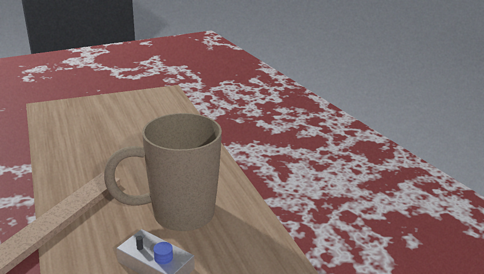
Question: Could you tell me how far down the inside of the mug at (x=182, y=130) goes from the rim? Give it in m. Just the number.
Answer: 0.093

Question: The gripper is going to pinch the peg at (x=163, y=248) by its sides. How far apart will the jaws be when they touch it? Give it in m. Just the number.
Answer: 0.016

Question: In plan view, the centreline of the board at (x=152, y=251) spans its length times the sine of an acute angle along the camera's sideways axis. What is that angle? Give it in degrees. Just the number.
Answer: 58

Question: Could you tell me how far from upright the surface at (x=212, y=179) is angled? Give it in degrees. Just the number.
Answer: 4

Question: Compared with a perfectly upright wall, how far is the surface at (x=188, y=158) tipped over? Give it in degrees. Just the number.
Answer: 1

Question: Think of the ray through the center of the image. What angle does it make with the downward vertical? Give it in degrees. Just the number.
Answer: 61

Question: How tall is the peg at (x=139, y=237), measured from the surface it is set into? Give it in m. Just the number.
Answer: 0.012

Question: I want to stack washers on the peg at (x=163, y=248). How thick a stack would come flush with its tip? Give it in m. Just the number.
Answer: 0.011

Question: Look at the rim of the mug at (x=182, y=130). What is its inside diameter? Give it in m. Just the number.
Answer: 0.070

